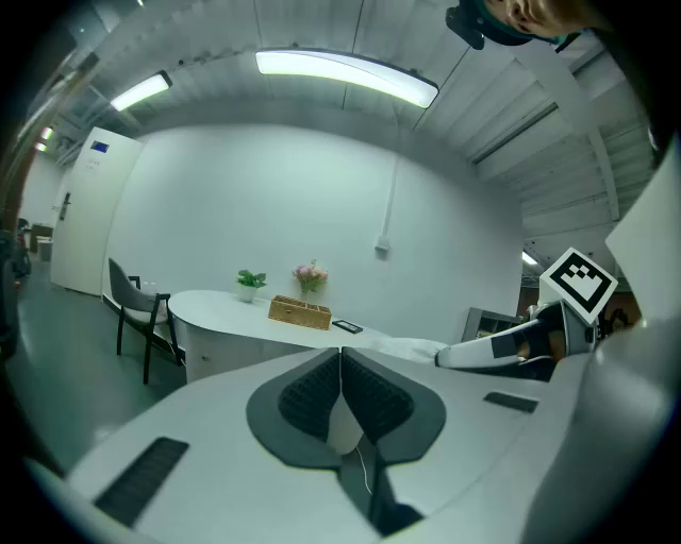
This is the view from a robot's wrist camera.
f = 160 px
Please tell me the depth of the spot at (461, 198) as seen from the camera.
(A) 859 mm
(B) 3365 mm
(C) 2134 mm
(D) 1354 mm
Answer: D
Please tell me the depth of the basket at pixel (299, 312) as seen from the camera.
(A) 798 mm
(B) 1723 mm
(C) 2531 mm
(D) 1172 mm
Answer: A
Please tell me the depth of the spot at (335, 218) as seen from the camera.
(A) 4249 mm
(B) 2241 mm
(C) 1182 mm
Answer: C
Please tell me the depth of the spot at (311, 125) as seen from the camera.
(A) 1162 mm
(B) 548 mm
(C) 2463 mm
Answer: A
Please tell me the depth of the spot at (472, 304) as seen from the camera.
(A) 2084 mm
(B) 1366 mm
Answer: B
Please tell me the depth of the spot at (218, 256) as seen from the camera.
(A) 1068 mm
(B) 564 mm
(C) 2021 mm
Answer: A
